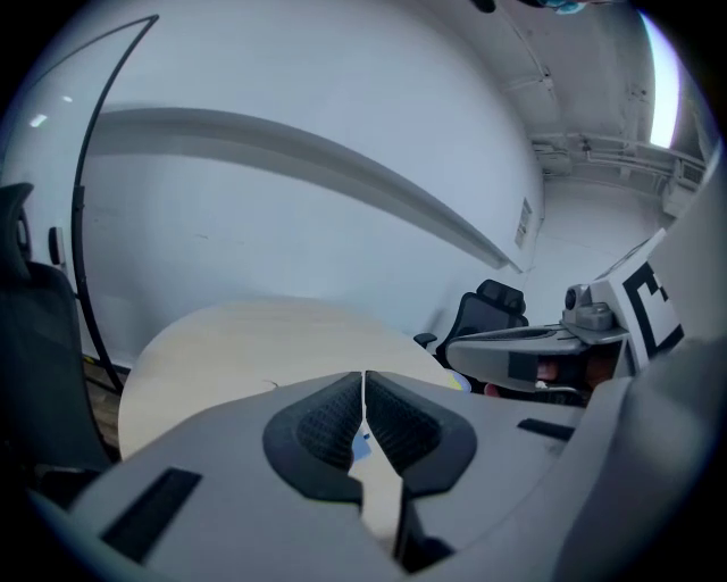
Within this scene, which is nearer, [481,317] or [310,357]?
[310,357]

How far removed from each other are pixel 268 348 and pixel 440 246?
1.278 m

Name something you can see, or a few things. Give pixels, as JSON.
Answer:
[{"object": "notebook", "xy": [360, 446]}]

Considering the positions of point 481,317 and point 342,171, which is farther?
point 481,317

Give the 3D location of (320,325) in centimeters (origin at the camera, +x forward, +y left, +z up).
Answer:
(69.8, 18.1, -14.9)

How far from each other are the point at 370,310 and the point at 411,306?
0.377 m

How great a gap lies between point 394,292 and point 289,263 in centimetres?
71.9

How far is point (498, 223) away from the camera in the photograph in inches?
50.60

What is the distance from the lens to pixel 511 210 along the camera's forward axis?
1362mm

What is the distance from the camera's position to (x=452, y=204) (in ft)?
3.098

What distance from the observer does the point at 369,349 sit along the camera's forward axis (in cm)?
63.9

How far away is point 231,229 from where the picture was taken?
623 mm

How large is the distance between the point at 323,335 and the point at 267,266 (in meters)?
0.442

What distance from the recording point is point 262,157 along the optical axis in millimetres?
568

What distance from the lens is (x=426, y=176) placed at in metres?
0.798

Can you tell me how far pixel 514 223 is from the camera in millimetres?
1464

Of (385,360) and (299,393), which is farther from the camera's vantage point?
(385,360)

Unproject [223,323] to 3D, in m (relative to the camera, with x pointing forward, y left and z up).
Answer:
(0.493, 0.490, -0.116)
